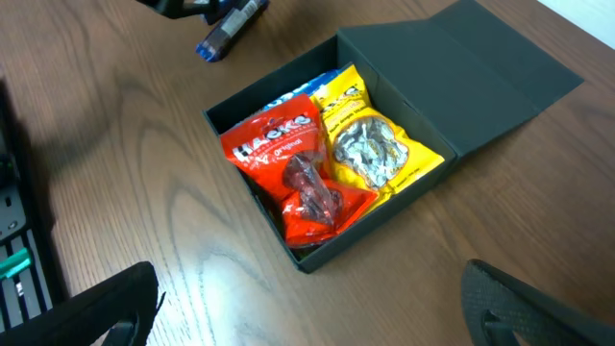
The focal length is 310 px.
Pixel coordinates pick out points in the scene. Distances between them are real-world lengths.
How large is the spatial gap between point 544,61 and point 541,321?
47.3 cm

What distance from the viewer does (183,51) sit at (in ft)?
1.59

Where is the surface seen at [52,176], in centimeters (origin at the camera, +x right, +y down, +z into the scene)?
(-34.7, 0.7, 42.5)

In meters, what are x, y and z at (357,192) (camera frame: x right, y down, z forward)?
(0.054, 0.021, 0.314)

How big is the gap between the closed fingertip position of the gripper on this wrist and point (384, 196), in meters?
0.24

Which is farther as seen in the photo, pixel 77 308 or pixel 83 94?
pixel 83 94

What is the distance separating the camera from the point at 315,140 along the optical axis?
1.022 feet

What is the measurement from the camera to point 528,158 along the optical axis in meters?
0.36

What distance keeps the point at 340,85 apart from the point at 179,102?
238 mm

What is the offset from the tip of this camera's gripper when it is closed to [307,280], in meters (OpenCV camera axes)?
(0.003, 0.083, 0.244)

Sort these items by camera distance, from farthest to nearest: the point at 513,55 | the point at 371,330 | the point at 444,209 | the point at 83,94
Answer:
the point at 83,94
the point at 513,55
the point at 444,209
the point at 371,330

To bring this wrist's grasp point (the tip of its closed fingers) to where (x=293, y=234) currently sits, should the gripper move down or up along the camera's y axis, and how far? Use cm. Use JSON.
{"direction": "down", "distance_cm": 2.4}

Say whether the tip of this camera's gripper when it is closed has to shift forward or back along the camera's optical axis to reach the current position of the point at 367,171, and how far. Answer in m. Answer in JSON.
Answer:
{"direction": "forward", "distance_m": 0.231}

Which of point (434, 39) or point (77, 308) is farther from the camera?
point (434, 39)

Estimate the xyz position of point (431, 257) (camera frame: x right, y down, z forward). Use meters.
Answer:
(0.137, 0.092, 0.333)

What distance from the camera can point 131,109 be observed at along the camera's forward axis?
454mm

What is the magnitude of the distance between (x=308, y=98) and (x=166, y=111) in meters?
0.22

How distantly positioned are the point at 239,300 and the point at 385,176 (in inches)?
8.10

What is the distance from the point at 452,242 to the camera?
0.34 meters

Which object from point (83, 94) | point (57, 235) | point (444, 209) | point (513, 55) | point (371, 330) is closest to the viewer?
point (371, 330)

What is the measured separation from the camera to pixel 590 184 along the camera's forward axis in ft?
1.13

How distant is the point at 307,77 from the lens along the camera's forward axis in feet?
1.28

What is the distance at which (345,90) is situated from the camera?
1.214 feet

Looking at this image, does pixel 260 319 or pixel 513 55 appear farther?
pixel 513 55

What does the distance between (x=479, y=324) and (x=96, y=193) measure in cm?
45.6

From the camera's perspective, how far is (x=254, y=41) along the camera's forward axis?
47.6 centimetres

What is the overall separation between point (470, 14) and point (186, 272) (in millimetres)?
519
